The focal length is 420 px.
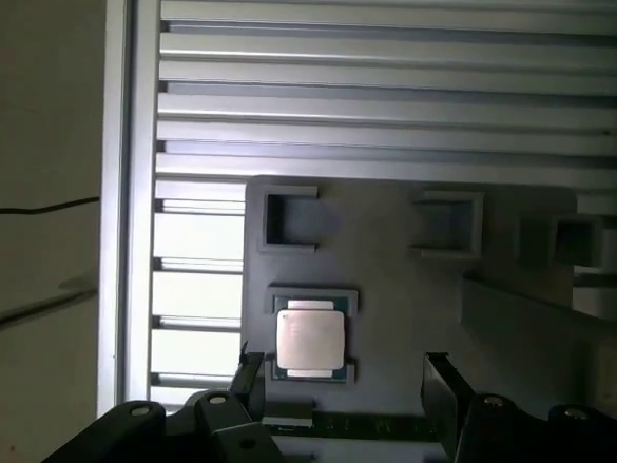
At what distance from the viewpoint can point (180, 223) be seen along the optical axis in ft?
0.92

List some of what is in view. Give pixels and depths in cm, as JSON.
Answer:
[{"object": "cpu", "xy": [309, 342], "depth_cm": 25.8}]

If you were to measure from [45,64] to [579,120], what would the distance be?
50.05 inches

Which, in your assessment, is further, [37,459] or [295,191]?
[37,459]

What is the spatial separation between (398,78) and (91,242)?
3.496ft

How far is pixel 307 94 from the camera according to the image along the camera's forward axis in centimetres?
27.8

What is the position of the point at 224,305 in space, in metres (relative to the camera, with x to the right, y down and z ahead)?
(-0.057, 0.050, 0.281)

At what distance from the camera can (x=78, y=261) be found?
1117 millimetres

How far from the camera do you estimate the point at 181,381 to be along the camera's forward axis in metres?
0.28

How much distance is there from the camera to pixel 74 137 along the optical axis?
1113 millimetres

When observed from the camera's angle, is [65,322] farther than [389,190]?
Yes

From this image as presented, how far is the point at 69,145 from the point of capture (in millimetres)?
1113

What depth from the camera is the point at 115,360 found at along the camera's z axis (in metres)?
0.28

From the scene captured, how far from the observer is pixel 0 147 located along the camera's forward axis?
3.653 ft

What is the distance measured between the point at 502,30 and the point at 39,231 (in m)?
1.21

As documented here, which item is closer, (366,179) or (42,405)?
(366,179)

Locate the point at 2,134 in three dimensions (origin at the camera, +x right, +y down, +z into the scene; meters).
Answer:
(-0.817, -0.259, 1.114)

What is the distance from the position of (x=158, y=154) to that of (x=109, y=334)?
127 millimetres
